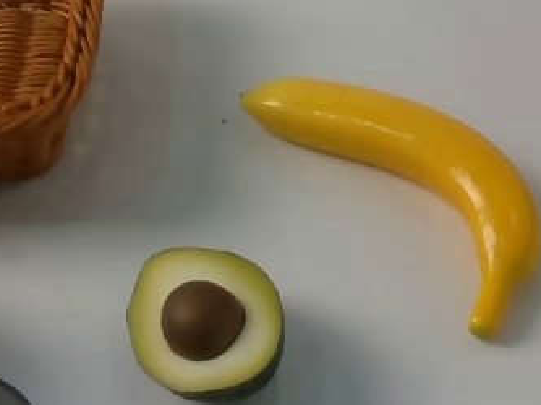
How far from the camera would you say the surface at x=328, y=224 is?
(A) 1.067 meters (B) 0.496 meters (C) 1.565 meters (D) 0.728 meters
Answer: B
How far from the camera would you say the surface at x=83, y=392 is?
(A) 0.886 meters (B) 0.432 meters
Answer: B
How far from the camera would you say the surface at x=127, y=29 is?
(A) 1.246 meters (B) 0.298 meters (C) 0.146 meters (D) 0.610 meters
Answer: D
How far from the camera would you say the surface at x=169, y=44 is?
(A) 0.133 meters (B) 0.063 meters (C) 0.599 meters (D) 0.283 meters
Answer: C
